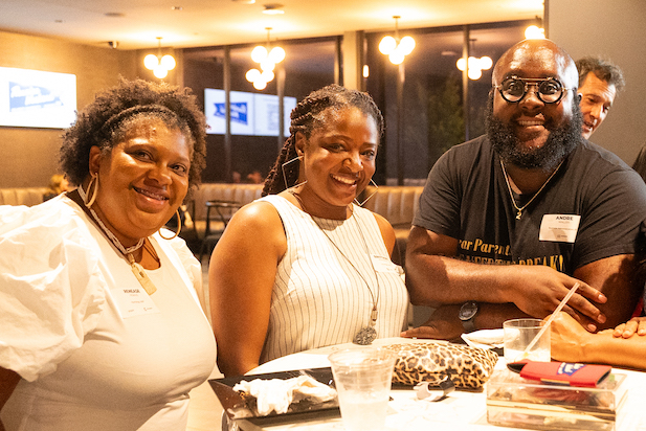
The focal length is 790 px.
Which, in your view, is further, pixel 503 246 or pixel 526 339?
pixel 503 246

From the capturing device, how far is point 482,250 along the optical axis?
199 centimetres

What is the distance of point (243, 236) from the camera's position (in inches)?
67.9

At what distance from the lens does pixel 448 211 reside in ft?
6.75

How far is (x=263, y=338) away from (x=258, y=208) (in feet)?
0.94

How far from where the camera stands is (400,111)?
41.2 ft

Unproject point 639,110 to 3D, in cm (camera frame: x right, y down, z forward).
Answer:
(185, -62, 445)

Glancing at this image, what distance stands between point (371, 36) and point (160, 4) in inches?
134

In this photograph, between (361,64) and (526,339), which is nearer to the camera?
(526,339)

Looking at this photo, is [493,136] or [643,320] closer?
[643,320]

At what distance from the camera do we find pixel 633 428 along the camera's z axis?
1.15 meters

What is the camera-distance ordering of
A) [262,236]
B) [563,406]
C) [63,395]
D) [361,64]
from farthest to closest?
1. [361,64]
2. [262,236]
3. [63,395]
4. [563,406]

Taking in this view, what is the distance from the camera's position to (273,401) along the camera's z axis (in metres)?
1.26

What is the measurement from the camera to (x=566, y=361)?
150cm

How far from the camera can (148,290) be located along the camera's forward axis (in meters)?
1.57

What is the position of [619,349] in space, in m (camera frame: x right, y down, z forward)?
(0.57, 0.26, 1.47)

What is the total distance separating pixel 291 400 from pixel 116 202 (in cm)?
55

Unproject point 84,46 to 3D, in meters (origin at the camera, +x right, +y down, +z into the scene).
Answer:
(-4.02, -2.88, 14.14)

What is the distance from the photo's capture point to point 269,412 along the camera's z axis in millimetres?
1263

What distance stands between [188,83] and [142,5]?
12.6ft

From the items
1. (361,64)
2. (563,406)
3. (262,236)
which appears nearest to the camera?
(563,406)

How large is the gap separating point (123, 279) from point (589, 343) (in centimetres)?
90

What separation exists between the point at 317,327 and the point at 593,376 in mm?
685
